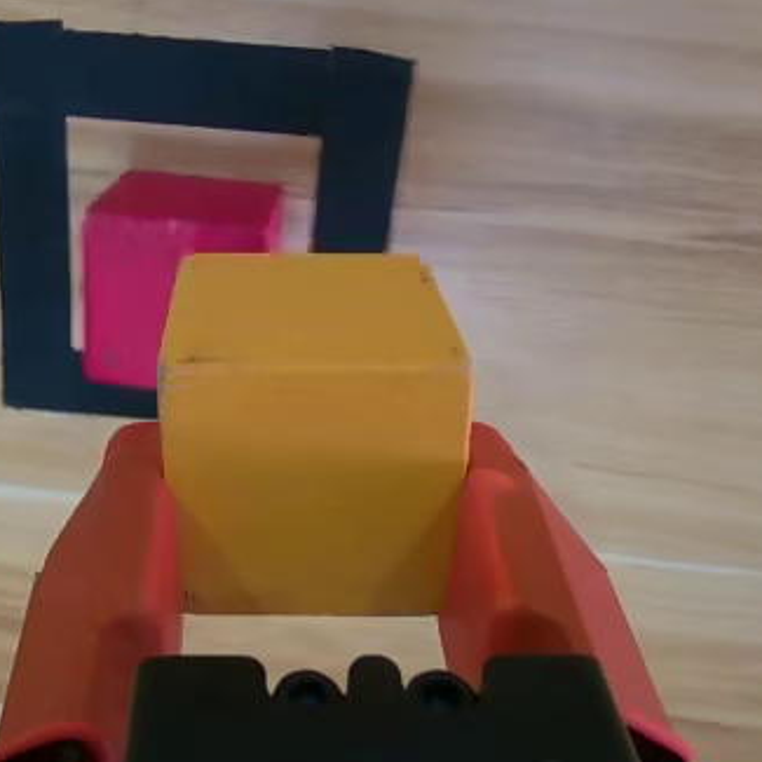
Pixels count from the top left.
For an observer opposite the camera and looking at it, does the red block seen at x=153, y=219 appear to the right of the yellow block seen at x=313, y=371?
Yes
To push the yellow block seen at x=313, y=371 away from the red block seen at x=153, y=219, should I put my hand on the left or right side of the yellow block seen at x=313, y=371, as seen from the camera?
Left
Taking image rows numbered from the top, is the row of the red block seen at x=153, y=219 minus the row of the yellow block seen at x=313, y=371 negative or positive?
Negative
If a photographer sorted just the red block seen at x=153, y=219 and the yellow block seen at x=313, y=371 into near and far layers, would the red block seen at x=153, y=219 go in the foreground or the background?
The background
